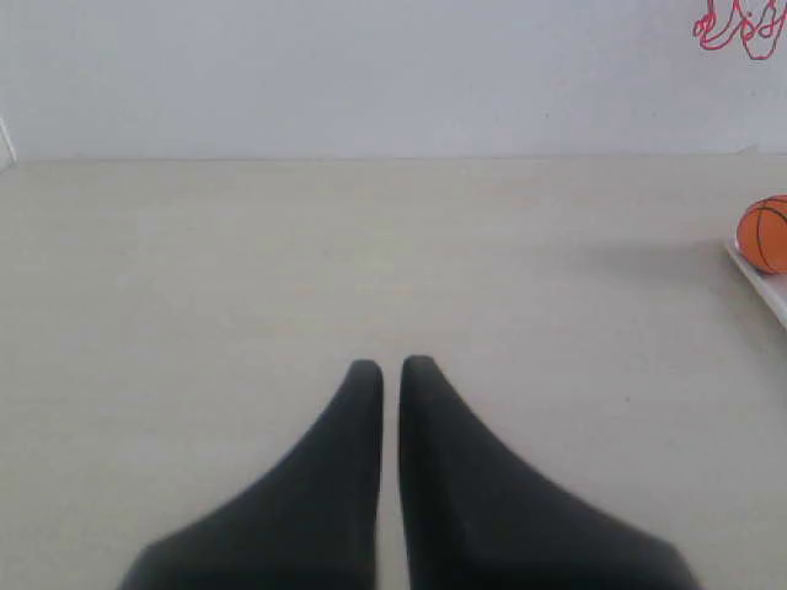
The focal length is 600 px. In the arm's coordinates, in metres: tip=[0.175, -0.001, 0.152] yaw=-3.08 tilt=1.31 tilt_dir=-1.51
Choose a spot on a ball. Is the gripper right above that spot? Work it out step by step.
Ball: pixel (765, 234)
Where the gripper would land: below the image
Offset right in the image ~ 0.274 m
Offset up in the image ~ 0.301 m
Image right, in the arm's axes = (cos(yaw), sin(yaw)) = (cos(-3.08), sin(-3.08)) = (-0.998, -0.062)
Image up, in the arm's axes = (-sin(yaw), cos(yaw)) = (0.062, -0.998)
Move = offset right * image right + offset up * image up = 0.274 * (-0.998, -0.062) + 0.301 * (0.062, -0.998) = (-0.255, -0.317) m
Target = tip + move = (0.175, -0.001) + (-0.255, -0.317) = (-0.080, -0.318) m
Distance to move = sqrt((-0.255)**2 + (-0.317)**2) = 0.407 m
Lined up (within 0.02 m)? 0.407 >= 0.02, so no
